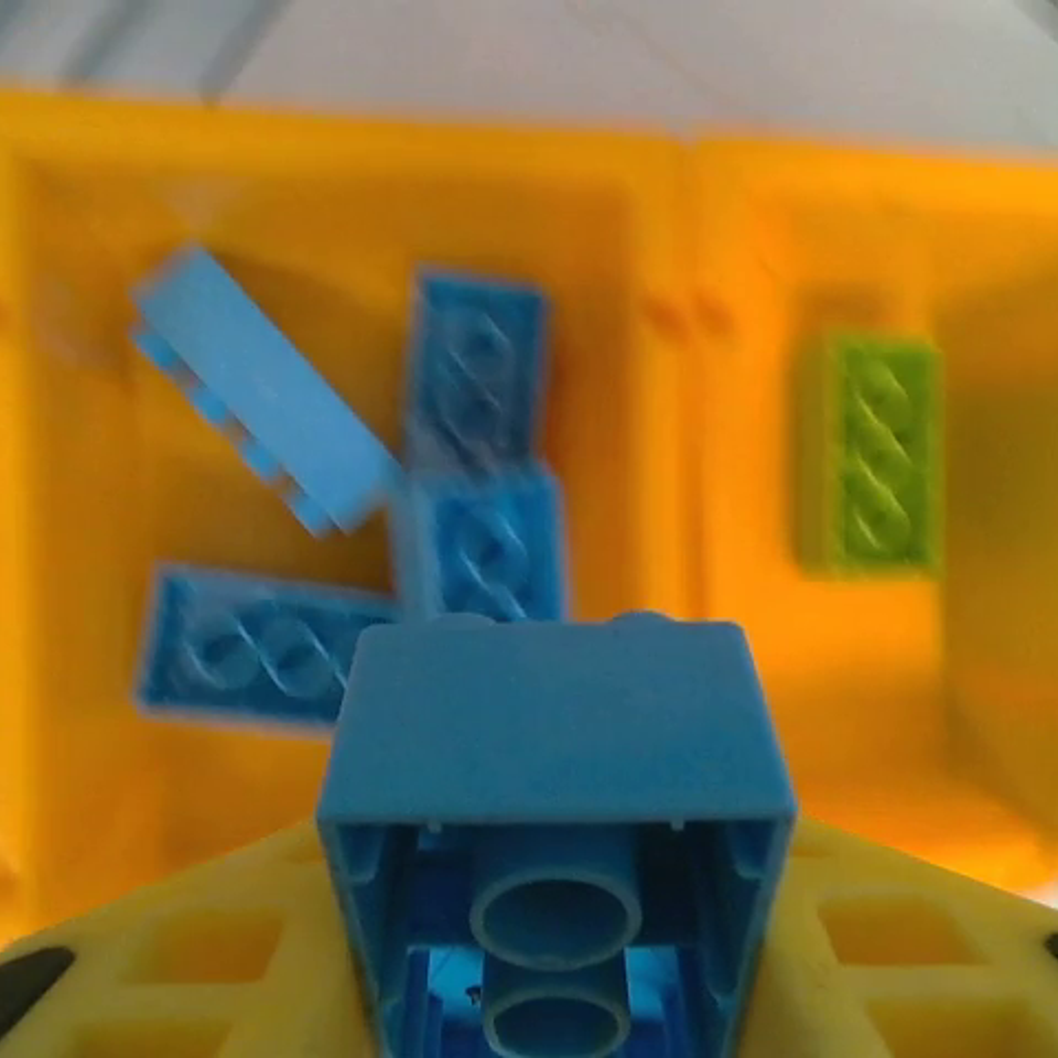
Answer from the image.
If the green square brick at [867, 386] and the blue brick at [558, 810] were swept rightward together in the camera's view, which of the blue brick at [558, 810] or the green square brick at [867, 386] would be at the back, liable to be bumped from behind?
the blue brick

If a printer prints this photo starting from its top edge, which of the blue brick at [558, 810] or the green square brick at [867, 386] gets printed first?
the green square brick

If both were identical tools, which would look larger to this wrist camera, the green square brick at [867, 386] or the blue brick at [558, 810]?
the blue brick

If the photo is rotated 180 degrees, on which side of the green square brick at [867, 386] does the blue brick at [558, 810] appear, right or left?
right

